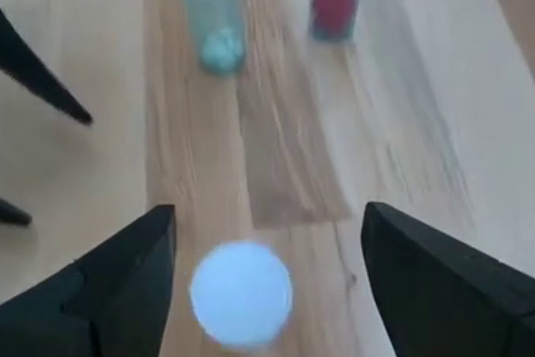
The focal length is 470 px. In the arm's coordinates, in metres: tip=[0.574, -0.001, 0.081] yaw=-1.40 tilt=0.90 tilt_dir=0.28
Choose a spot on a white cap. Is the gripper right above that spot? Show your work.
White cap: at (240, 294)
Where the gripper would land: (275, 249)
Gap right in the image ≈ -0.010 m
Gap up in the image ≈ -0.010 m
Image right, in the arm's axes = (cos(yaw), sin(yaw)) = (cos(-1.40), sin(-1.40)) = (0.170, -0.985)
Image up, in the arm's axes = (-sin(yaw), cos(yaw)) = (0.985, 0.170)
Move = gap right × image right + gap up × image up = -0.010 × (0.170, -0.985) + (-0.010) × (0.985, 0.170) = (-0.012, 0.008) m
Goal = tip + move = (0.574, -0.001) + (-0.012, 0.008) = (0.562, 0.007) m
Distance to move = √((-0.012)² + 0.008²) = 0.014 m
Lined up (within 0.02 m)? 0.014 < 0.02, so yes
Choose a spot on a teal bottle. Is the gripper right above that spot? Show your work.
Teal bottle: at (208, 0)
Where the gripper would land: (275, 249)
Gap right in the image ≈ -0.021 m
Gap up in the image ≈ 0.100 m
Image right, in the arm's axes = (cos(yaw), sin(yaw)) = (cos(-1.40), sin(-1.40)) = (0.170, -0.985)
Image up, in the arm's axes = (-sin(yaw), cos(yaw)) = (0.985, 0.170)
Move = gap right × image right + gap up × image up = -0.021 × (0.170, -0.985) + 0.100 × (0.985, 0.170) = (0.095, 0.038) m
Goal = tip + move = (0.574, -0.001) + (0.095, 0.038) = (0.669, 0.037) m
Distance to move = √(0.095² + 0.038²) = 0.102 m
Lined up (within 0.02 m)? 0.102 ≥ 0.02, so no
